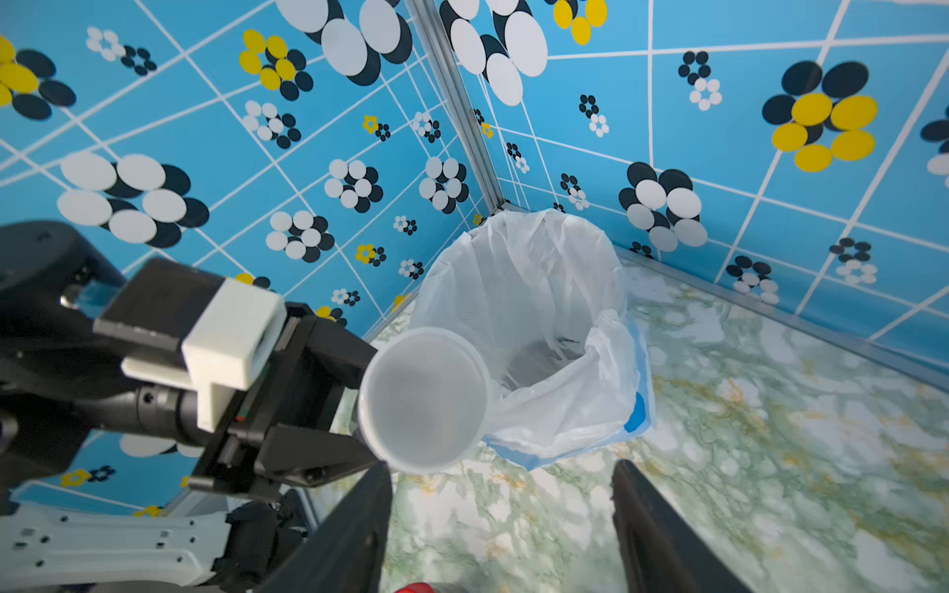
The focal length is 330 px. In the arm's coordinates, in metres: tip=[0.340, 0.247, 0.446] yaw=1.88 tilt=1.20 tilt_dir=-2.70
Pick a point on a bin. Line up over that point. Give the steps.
Bin: pixel (539, 258)
Where the gripper would land: (606, 573)
Offset right in the picture ~ -0.008 m
Offset up in the picture ~ 0.297 m
Picture right, in the arm's axes = (cos(yaw), sin(yaw)) = (cos(1.88), sin(1.88)) = (-0.304, 0.953)
Picture up, in the arm's axes = (-sin(yaw), cos(yaw)) = (-0.953, -0.304)
Move = offset right * picture right + offset up * picture up = -0.008 * (-0.304, 0.953) + 0.297 * (-0.953, -0.304) = (-0.281, -0.098) m
Goal = tip + move = (0.340, 0.247) + (-0.281, -0.098) = (0.059, 0.149) m
Length of the move = sqrt((-0.281)**2 + (-0.098)**2) = 0.298 m
Already lined up (within 0.02 m)? 0.298 >= 0.02, so no
